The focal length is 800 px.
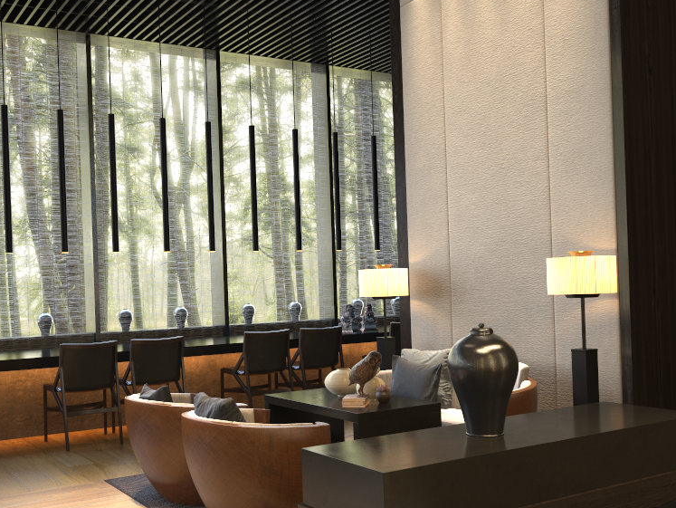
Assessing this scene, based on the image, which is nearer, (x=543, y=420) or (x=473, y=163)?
(x=543, y=420)

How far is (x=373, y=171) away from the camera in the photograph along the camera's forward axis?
8891 millimetres

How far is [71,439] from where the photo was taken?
6503 mm

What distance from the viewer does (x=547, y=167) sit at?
17.1 feet

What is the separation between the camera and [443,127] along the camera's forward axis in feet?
19.7

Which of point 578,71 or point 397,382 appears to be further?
point 397,382

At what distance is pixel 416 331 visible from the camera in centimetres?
628

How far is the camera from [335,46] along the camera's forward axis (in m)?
9.27

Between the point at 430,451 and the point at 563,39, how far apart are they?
300 centimetres

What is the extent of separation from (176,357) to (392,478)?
13.4 ft

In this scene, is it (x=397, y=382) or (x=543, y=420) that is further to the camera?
(x=397, y=382)

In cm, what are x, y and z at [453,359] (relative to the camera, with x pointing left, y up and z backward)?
(-51, -47, -353)

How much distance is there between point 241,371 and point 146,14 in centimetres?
368

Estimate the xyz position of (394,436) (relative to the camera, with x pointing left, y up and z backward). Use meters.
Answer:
(-0.25, -0.82, -3.58)

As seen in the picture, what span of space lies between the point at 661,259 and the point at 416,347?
2.05 meters

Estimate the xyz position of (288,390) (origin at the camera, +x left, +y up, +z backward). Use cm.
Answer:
(45, -124, -719)

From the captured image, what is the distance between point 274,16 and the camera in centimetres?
815

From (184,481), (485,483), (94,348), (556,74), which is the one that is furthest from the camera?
(94,348)

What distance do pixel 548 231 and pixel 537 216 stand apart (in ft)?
0.45

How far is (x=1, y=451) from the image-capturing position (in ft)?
19.9

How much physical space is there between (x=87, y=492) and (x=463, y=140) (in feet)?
11.4

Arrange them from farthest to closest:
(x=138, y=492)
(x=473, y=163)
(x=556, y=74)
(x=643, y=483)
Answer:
(x=473, y=163) → (x=556, y=74) → (x=138, y=492) → (x=643, y=483)

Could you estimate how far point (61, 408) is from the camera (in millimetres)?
6095
